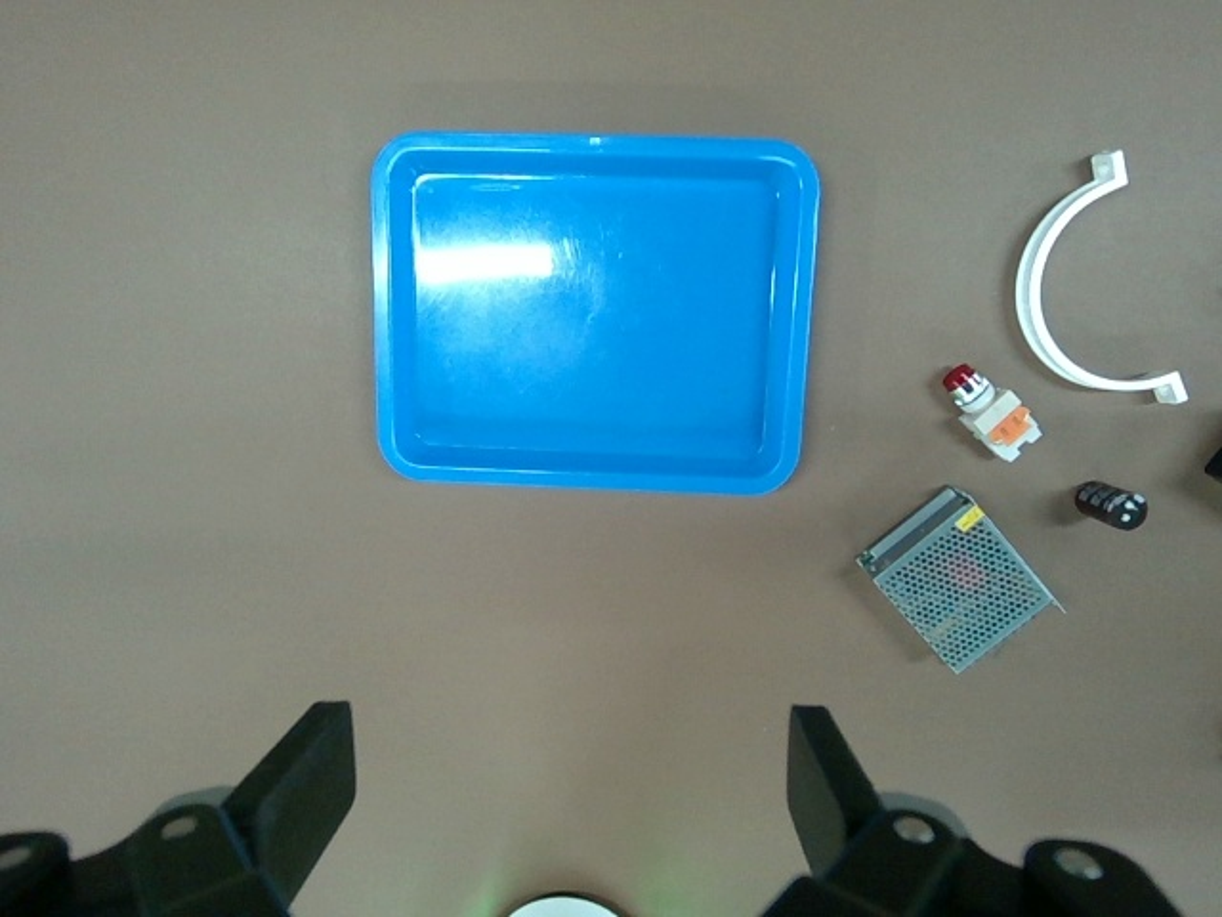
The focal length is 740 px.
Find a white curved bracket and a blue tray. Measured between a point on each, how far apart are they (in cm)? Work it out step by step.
White curved bracket: pixel (1110, 170), depth ≈ 53.2 cm
Blue tray: pixel (592, 300), depth ≈ 58.2 cm
Gap across the image ≈ 38.7 cm
Depth gap = 58.2 − 53.2 = 5.0 cm
Total distance = √(gap across the image² + depth gap²) = √(38.7² + 5.0²) = 39.0 cm
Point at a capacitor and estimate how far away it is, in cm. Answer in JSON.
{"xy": [1121, 507], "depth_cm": 54.9}
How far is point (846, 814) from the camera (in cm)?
11.5
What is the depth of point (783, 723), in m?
0.65
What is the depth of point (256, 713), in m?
0.66
